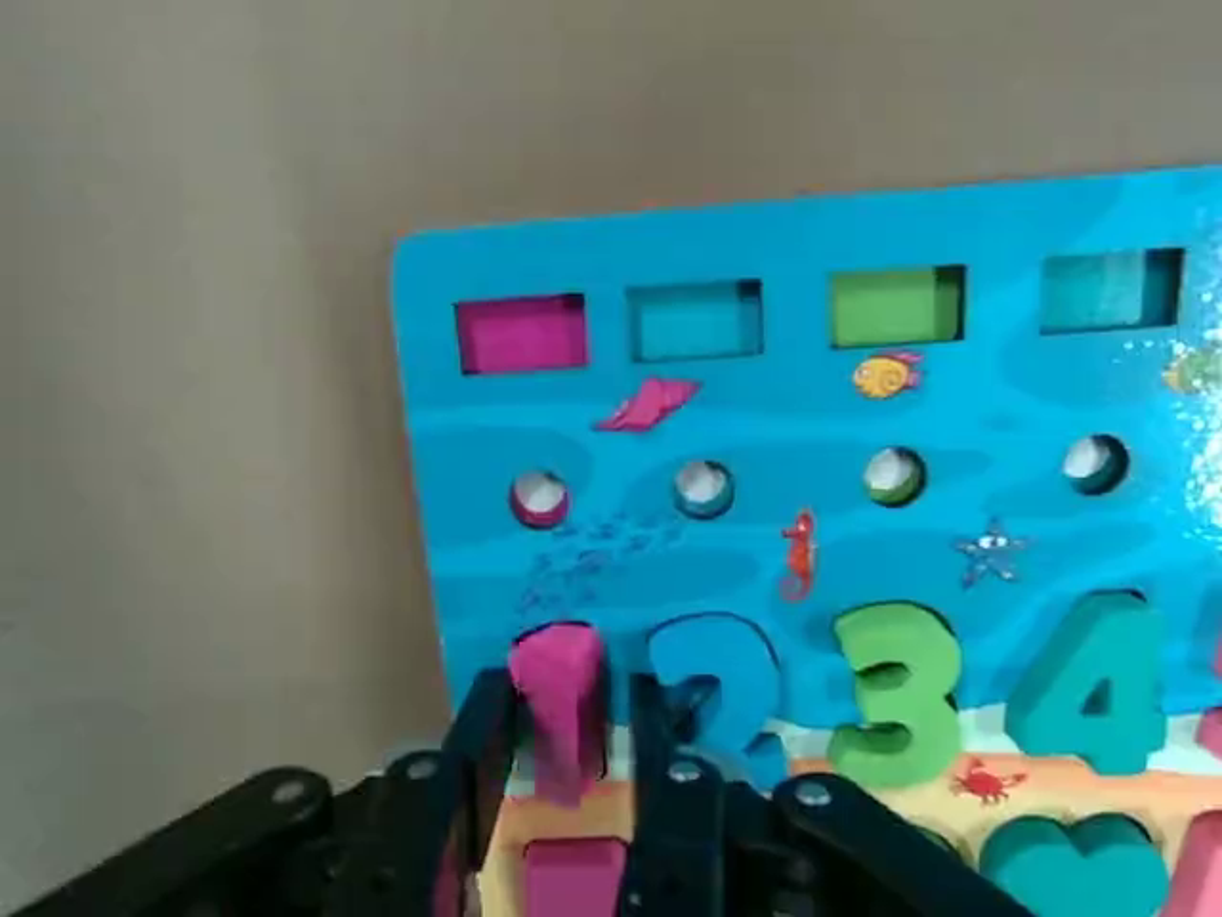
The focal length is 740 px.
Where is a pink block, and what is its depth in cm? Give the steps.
Position in the image: (558, 660)
Opposite edges: (555, 625), (561, 803)
Apparent size = sqrt((561 - 555)^2 + (803 - 625)^2) = 178 px
Physical size: about 3.6 cm
Distance from the camera = focal length * physical size / apparent size = 740 * 3.6 / 178 = 15.0 cm
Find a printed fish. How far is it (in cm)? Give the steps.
Position in the image: (884, 373)
Opposite edges: (854, 375), (923, 375)
Apparent size = 923 - 854 = 69 px
Physical size: about 1.4 cm
Distance from the camera = focal length * physical size / apparent size = 740 * 1.4 / 69 = 15.0 cm
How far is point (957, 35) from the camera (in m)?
0.136
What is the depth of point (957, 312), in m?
0.145
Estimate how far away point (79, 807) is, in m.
0.183
